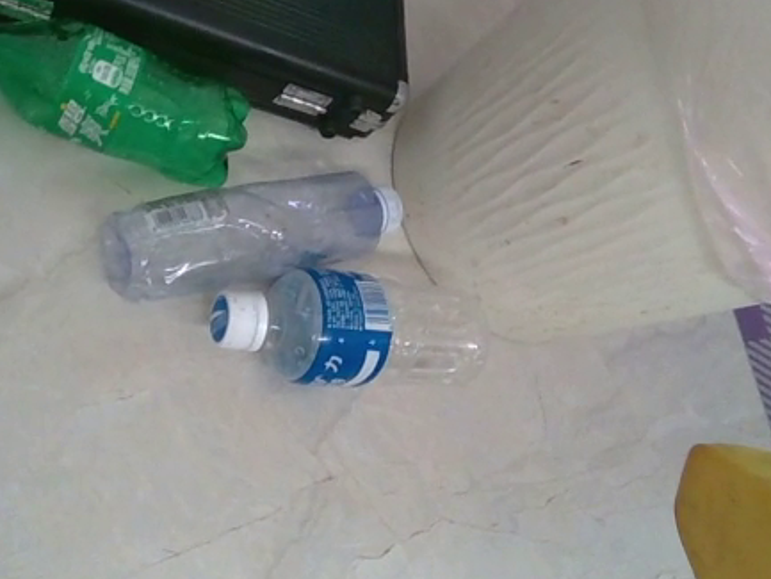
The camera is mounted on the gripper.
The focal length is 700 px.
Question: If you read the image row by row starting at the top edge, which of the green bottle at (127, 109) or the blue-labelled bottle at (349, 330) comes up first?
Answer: the green bottle

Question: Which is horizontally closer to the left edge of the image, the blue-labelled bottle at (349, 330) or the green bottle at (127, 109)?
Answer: the green bottle

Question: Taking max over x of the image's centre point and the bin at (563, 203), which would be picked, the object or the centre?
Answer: the object

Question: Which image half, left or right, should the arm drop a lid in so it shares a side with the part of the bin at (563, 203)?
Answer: right

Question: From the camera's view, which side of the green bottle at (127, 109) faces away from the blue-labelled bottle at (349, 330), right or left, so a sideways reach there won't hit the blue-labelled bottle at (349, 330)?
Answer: left

